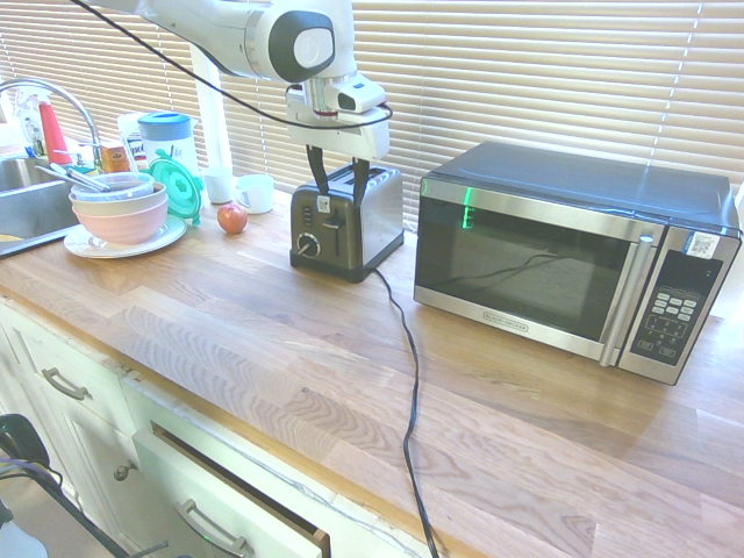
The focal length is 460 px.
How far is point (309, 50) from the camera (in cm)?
59.2
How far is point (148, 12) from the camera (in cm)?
52.3
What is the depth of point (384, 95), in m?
0.689
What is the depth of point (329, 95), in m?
0.679
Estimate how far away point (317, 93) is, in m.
0.685
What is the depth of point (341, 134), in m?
0.734
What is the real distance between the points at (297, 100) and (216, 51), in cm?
15.4
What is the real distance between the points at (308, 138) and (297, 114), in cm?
4.3
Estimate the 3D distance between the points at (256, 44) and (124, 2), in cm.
17.3
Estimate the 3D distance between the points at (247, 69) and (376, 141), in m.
0.203
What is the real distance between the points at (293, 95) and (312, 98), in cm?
8.1
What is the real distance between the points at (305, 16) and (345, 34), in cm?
8.6
